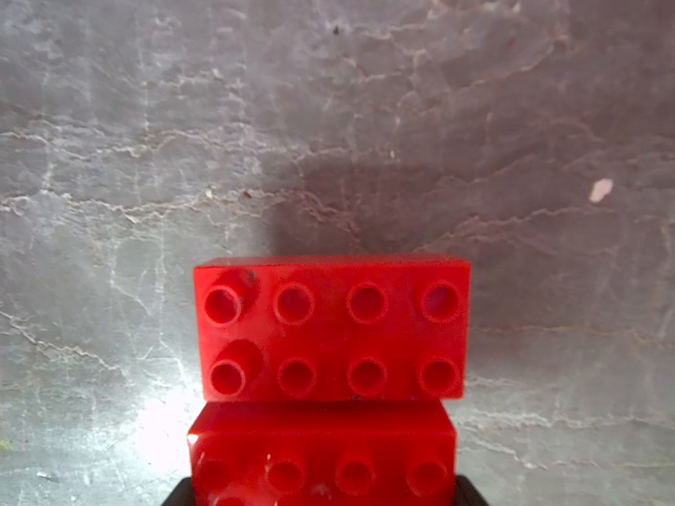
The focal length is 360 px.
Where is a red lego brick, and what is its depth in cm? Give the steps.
Position in the image: (312, 327)
Endpoints: (198, 329), (467, 327)
Apparent size = √((467 - 198)² + (329 - 327)²) = 269 px
Real size ≈ 6.2 cm
Distance = focal length × real size / apparent size = 360 × 6.2 / 269 = 8.3 cm
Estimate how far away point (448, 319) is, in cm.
8.0
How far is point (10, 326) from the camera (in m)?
0.128
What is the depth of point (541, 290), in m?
0.121
